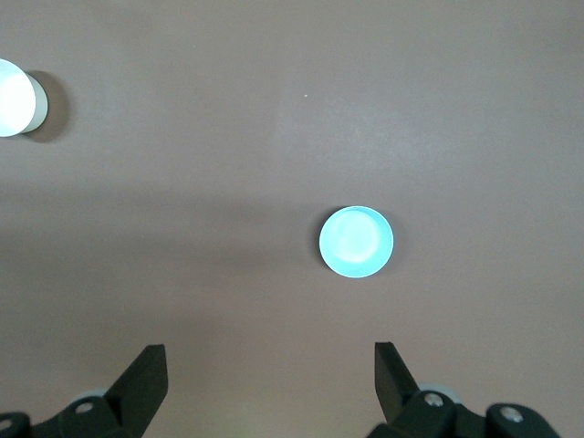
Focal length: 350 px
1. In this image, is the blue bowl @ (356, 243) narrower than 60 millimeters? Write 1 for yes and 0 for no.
0
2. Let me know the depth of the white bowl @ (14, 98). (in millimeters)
571 millimeters.
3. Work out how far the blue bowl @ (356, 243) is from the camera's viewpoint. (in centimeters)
60.3 centimeters.
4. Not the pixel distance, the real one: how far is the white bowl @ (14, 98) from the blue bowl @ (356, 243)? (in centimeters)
61.2 centimeters.
